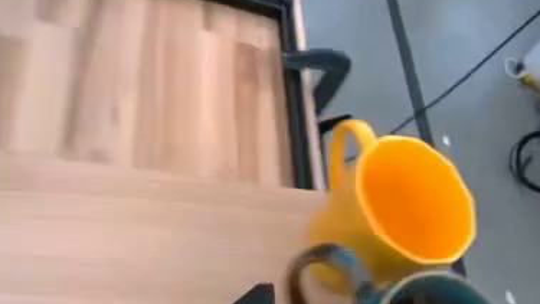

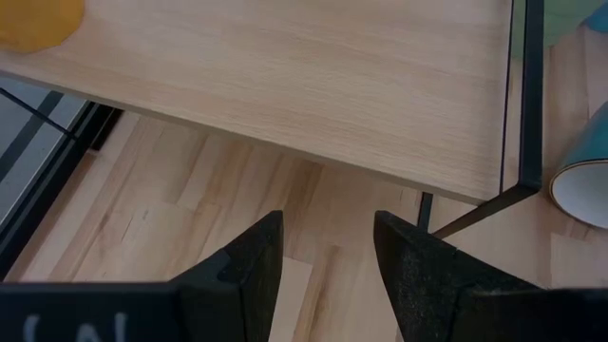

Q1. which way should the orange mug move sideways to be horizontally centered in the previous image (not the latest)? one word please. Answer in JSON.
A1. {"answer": "left"}

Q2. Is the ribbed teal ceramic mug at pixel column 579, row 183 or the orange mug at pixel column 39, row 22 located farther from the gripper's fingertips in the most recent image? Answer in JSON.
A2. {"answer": "ribbed teal ceramic mug"}

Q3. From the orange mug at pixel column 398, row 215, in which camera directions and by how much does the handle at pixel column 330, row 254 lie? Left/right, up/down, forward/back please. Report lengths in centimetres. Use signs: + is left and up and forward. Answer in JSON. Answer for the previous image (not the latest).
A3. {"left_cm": 5.4, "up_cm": -2.2, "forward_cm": -9.2}

